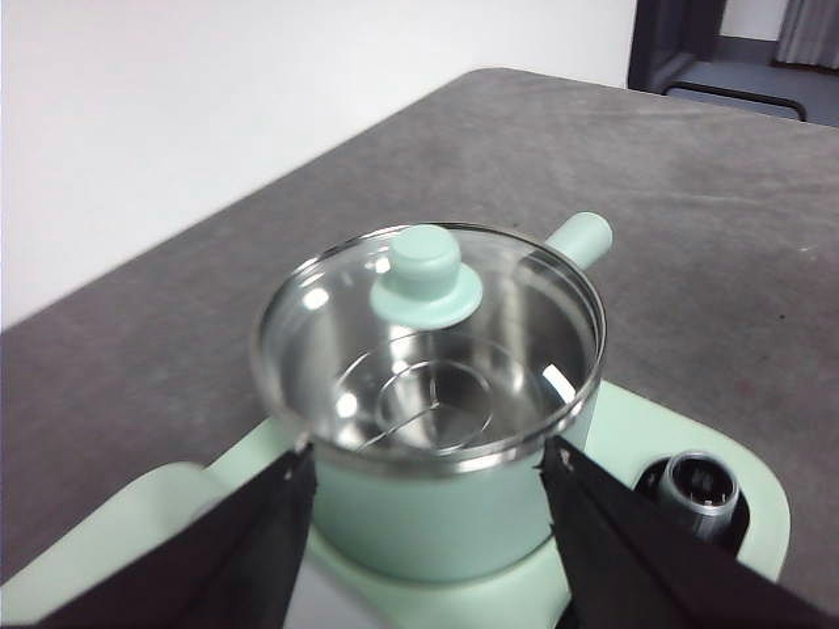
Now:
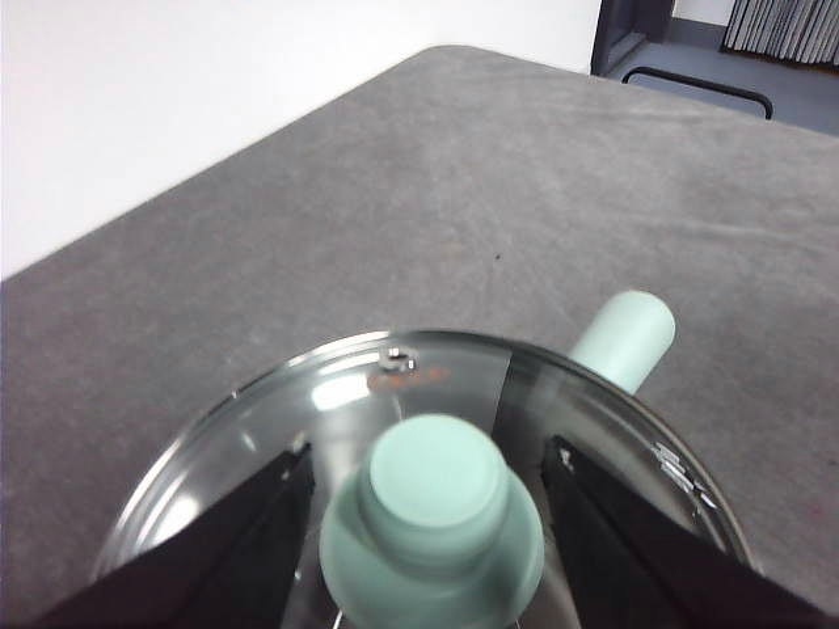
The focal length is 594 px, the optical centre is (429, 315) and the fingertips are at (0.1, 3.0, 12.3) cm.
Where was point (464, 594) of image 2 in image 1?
[440, 304]
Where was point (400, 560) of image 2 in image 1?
[406, 279]
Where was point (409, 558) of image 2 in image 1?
[410, 277]
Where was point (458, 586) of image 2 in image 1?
[437, 301]
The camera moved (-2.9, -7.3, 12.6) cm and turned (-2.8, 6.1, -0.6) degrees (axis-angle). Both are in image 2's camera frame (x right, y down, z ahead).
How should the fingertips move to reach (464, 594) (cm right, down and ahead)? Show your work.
In image 1: (440, 304)
Lens distortion: small
With the camera's turn undone = (440, 304) rotated by (2.8, -6.1, 0.6) degrees = (377, 275)
Parallax in y = 275 - 594 = -319 px
Pixels from centre = 275 - 315 = -40 px
Depth = (focal length * move down - pixels from centre * move ahead) / parallax = (594 * (-7.3) - (-40) * 12.6) / (-319) = (-4336.2 - (-504)) / (-319) = -3832.2 / (-319) = 12.0 cm
Right of the camera = (x - centre x) * depth / focal length = (464 - 429) * 12.0 / 594 = 0.7 cm
Down from the camera = (y - centre y) * depth / focal length = (594 - 315) * 12.0 / 594 = 5.6 cm
Offset = (right, down, depth) - fingertips = (0.7, 5.6, 12.0) - (0.1, 3.0, 12.3) = (0.6, 2.6, -0.3) cm
Between the fingers? no
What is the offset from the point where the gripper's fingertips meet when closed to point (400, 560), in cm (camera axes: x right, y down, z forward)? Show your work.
In image 1: (406, 279)
Lens distortion: small
With the camera's turn undone = (406, 279) rotated by (2.8, -6.1, 0.6) degrees = (342, 249)
Parallax in y = 249 - 560 = -311 px
Pixels from centre = 249 - 315 = -66 px
Depth = (focal length * move down - pixels from centre * move ahead) / parallax = (594 * (-7.3) - (-66) * 12.6) / (-311) = (-4336.2 - (-831.6)) / (-311) = -3504.6 / (-311) = 11.3 cm
Right of the camera = (x - centre x) * depth / focal length = (400 - 429) * 11.3 / 594 = -0.6 cm
Down from the camera = (y - centre y) * depth / focal length = (560 - 315) * 11.3 / 594 = 4.7 cm
Offset = (right, down, depth) - fingertips = (-0.6, 4.7, 11.3) - (0.1, 3.0, 12.3) = (-0.7, 1.7, -1.0) cm
Between the fingers? maybe
